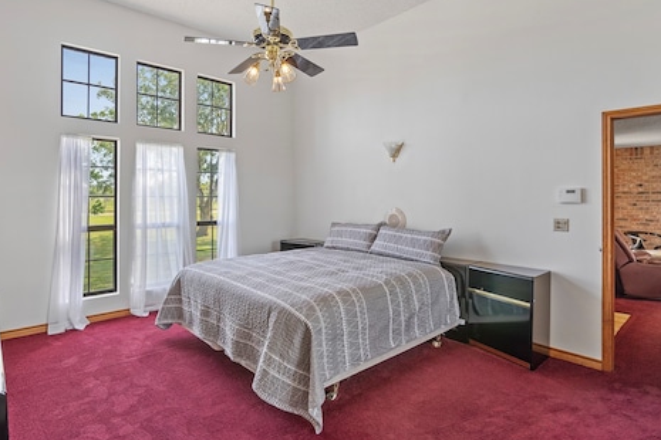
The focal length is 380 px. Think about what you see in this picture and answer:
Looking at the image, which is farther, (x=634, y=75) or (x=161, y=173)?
(x=161, y=173)

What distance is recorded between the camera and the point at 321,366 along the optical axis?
7.82 ft

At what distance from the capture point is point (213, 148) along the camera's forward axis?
15.8 ft

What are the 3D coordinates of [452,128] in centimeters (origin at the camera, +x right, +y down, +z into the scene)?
(126, -97, 406)

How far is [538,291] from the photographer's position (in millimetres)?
3289

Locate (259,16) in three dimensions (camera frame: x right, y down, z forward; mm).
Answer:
(-454, -1292, 2309)

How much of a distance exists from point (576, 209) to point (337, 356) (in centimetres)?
235

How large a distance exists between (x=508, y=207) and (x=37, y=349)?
4.41 meters

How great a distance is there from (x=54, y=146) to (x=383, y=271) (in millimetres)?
3386

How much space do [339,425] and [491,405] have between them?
3.38 ft

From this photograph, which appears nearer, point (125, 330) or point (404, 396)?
point (404, 396)

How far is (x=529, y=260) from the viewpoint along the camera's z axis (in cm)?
363

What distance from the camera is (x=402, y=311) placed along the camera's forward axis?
3034 millimetres

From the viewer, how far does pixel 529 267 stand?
362 cm

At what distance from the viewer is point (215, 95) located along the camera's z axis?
4907mm

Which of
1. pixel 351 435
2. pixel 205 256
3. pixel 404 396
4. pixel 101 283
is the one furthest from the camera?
pixel 205 256

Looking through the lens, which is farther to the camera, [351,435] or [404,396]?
[404,396]

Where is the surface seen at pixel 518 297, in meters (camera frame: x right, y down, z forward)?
(1.51, 0.62, 3.32)

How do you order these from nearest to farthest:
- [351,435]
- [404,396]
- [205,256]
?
1. [351,435]
2. [404,396]
3. [205,256]

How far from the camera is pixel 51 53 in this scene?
3.51 meters

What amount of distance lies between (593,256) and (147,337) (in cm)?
395

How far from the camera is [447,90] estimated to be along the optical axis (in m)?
4.07

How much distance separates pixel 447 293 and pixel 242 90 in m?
3.66
